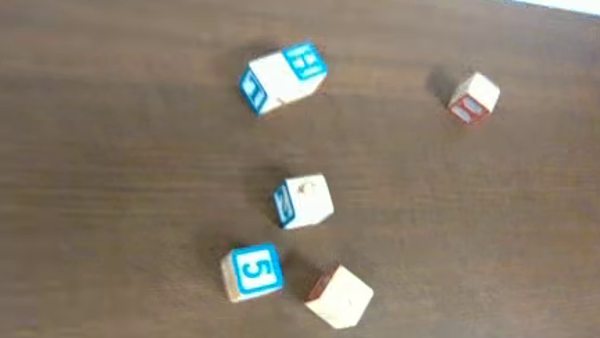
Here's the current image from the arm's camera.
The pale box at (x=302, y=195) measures 40 mm across.
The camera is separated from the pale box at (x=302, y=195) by 324 mm.
